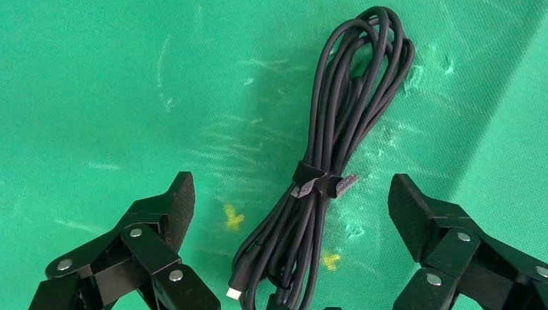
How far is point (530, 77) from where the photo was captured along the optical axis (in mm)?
169

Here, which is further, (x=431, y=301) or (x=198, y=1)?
(x=198, y=1)

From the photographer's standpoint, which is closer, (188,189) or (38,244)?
(188,189)

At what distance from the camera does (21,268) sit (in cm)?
19.4

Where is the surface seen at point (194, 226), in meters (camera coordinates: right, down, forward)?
(-0.048, 0.043, 0.187)

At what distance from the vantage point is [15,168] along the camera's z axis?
18.7 centimetres

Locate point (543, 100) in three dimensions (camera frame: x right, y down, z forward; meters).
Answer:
(0.147, -0.030, 0.170)

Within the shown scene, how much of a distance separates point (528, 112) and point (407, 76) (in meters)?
0.070

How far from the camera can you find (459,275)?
0.085 m

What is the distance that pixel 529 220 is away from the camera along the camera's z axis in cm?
17.8

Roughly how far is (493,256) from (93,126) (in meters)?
0.202

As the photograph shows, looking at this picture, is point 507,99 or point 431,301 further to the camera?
point 507,99

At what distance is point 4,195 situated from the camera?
0.189 metres

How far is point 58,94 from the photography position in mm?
181

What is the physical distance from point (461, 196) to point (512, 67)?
0.075m

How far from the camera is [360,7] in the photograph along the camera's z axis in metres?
0.169

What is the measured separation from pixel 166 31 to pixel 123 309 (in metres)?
0.172

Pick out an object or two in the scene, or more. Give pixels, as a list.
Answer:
- data cable (328, 153)
